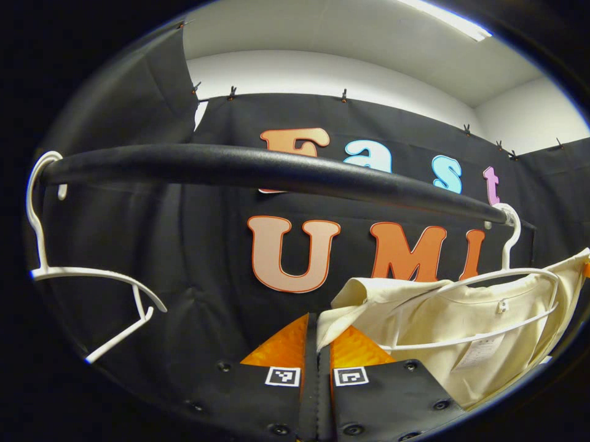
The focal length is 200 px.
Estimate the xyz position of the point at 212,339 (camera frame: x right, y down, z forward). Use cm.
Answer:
(-36.9, 56.5, 64.0)

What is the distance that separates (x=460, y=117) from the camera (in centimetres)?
77.3

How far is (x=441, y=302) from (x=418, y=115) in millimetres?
1111

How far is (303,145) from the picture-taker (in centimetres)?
76.2

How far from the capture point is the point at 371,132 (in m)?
0.78

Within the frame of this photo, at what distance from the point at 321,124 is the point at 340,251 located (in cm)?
63.8

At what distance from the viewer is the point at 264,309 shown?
2.250 ft

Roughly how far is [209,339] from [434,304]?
834mm

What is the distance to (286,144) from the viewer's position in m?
0.76

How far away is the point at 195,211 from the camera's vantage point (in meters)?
0.68

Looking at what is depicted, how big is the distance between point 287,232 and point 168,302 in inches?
20.84

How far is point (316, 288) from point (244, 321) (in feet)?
1.17

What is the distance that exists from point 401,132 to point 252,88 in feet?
2.78

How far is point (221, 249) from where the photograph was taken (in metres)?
0.72

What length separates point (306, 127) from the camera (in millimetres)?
789

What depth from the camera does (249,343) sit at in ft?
2.28

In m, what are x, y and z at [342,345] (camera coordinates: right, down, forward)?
(0.025, 0.081, 0.089)

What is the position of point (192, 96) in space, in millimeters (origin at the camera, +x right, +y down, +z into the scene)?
(-500, -652, 640)

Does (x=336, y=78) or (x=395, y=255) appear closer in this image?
(x=395, y=255)

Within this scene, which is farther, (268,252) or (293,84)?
(293,84)
